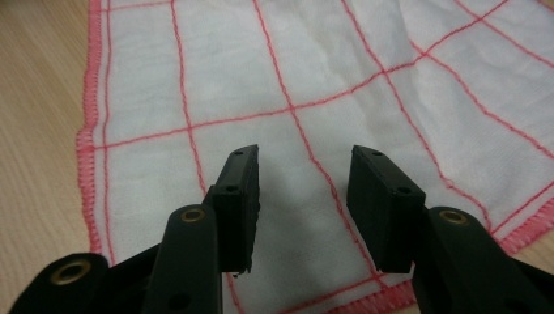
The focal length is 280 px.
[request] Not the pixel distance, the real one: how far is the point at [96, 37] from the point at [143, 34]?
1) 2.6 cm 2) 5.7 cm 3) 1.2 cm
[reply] 1)
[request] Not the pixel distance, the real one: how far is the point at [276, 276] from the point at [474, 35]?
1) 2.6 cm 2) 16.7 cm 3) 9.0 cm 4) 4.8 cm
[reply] 2)
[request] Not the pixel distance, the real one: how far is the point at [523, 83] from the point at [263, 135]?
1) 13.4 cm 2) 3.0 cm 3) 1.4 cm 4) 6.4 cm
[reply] 1)
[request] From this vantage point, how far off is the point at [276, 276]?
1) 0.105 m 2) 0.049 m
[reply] 1)
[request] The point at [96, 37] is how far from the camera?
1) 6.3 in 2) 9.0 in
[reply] 1)
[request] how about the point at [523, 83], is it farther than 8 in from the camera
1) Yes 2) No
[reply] 2)
